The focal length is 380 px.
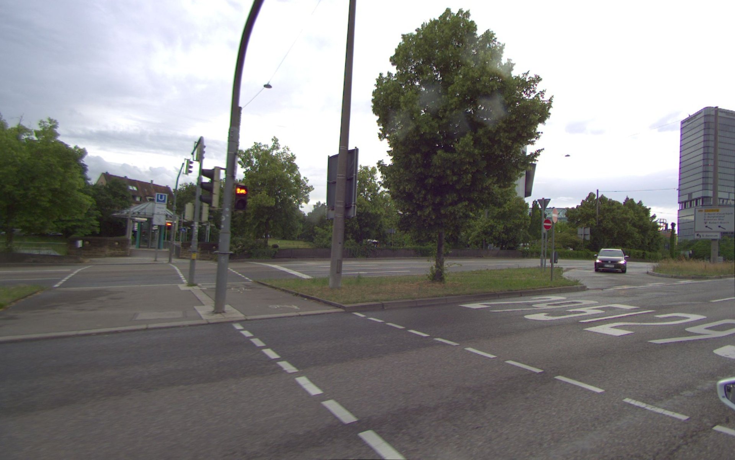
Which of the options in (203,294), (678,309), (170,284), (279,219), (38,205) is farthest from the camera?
(279,219)

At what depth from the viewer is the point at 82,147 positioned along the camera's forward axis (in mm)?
23903

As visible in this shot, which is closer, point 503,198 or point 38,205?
point 503,198

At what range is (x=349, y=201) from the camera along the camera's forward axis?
40.8 feet

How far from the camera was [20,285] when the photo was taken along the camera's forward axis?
11.8m

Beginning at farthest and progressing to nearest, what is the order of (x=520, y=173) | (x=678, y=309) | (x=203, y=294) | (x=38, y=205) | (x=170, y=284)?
(x=38, y=205) > (x=170, y=284) > (x=520, y=173) > (x=203, y=294) > (x=678, y=309)

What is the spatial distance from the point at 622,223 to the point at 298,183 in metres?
57.0

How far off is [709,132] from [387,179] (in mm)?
29608

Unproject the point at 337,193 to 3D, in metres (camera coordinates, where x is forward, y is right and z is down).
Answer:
(12.54, -1.10, -1.27)

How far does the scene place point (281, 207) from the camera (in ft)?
101

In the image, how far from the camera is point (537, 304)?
31.5ft

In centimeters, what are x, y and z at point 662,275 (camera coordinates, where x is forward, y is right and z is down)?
(1933, 1499, 210)

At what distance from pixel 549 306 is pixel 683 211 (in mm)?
28417

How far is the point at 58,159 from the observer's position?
23.2m

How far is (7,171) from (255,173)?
46.7 ft

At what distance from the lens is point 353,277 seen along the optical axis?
15.8 metres

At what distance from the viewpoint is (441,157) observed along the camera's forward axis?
1179 cm

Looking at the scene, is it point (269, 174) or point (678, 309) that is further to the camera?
point (269, 174)

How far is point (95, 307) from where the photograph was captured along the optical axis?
8.48 metres

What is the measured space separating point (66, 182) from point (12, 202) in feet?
9.66

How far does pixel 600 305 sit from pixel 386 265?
1473cm

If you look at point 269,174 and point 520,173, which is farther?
point 269,174

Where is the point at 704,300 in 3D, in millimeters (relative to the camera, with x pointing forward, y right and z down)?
(10439, 9272, 1799)
